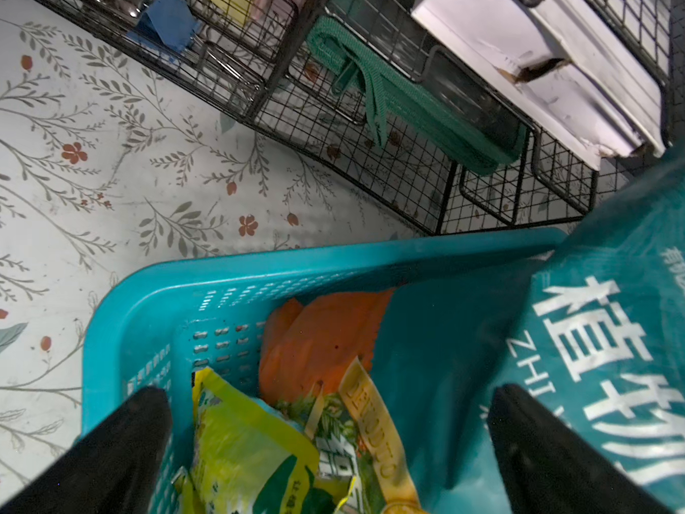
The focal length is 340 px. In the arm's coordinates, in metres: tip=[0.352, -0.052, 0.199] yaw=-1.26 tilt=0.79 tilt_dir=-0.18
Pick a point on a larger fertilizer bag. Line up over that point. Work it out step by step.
Larger fertilizer bag: at (659, 343)
Going straight down, the gripper lands at: (219, 328)
Offset right in the image ≈ 0.104 m
Offset up in the image ≈ 0.013 m (as if seen from straight overhead; perspective puts the point's pixel below the landing spot)
Image right, in the arm's axes = (cos(yaw), sin(yaw)) = (cos(-1.26), sin(-1.26)) = (0.306, -0.952)
Image up, in the arm's axes = (-sin(yaw), cos(yaw)) = (0.952, 0.306)
Move = offset right * image right + offset up * image up = 0.104 * (0.306, -0.952) + 0.013 * (0.952, 0.306) = (0.044, -0.095) m
New position = tip + move = (0.352, -0.052) + (0.044, -0.095) = (0.396, -0.147) m
Distance to move = sqrt(0.044^2 + (-0.095)^2) = 0.105 m
Lined up before the move (within 0.02 m)? 0.105 >= 0.02, so no
